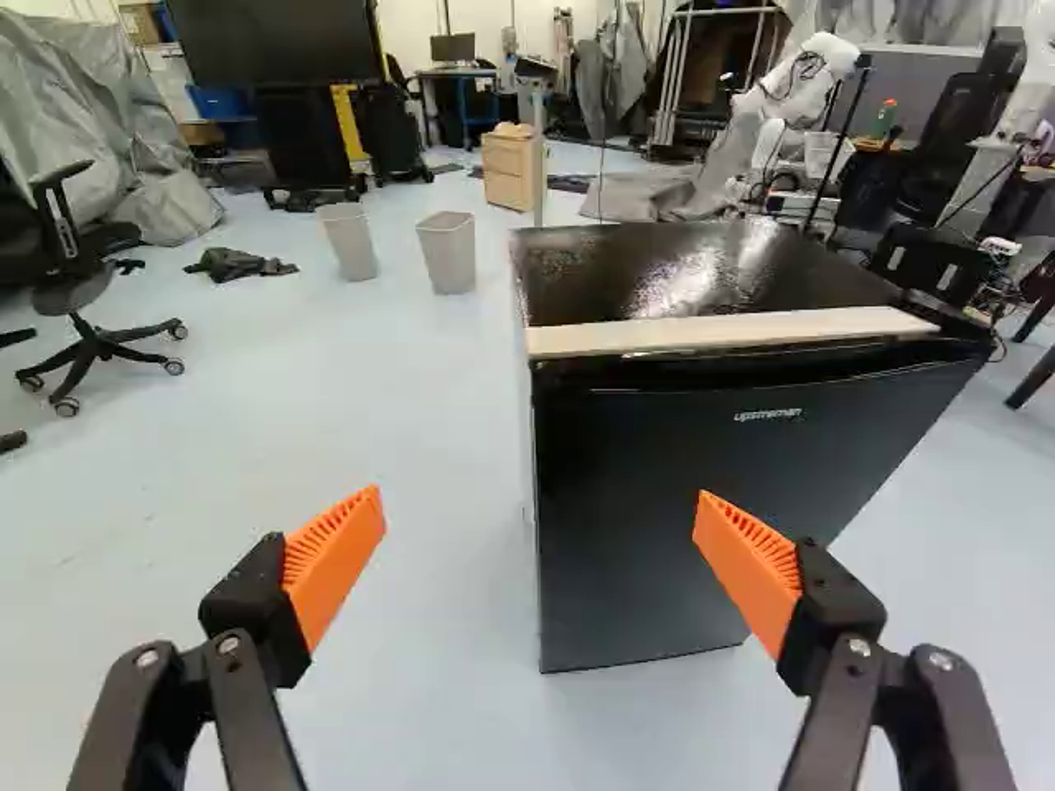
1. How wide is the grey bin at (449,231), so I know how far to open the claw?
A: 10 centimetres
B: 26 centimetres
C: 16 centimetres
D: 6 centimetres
B: 26 centimetres
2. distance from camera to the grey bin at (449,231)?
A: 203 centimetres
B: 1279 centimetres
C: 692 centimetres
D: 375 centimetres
A: 203 centimetres
